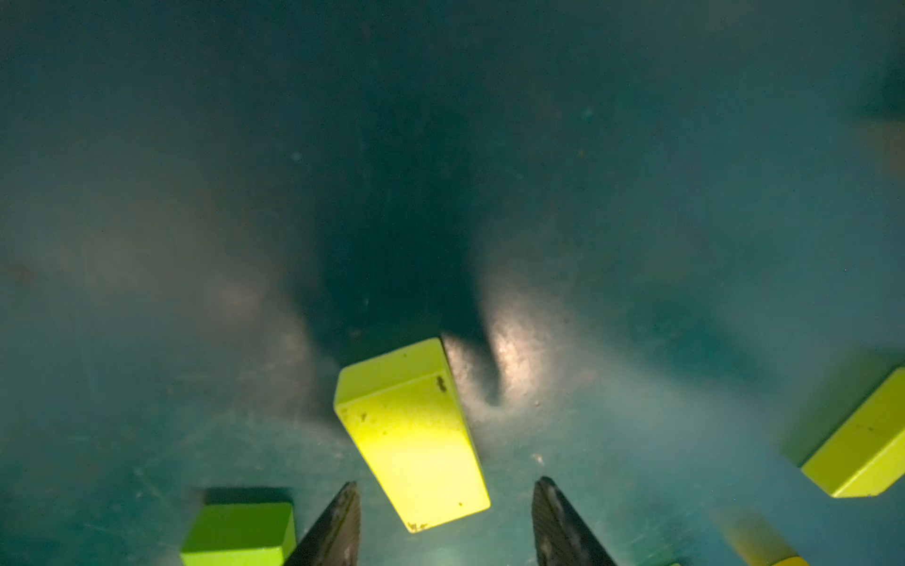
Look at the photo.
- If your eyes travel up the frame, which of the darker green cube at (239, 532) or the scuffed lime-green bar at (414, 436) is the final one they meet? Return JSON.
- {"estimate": "the scuffed lime-green bar"}
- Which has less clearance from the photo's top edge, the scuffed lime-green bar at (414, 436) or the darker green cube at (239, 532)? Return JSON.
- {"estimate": "the scuffed lime-green bar"}
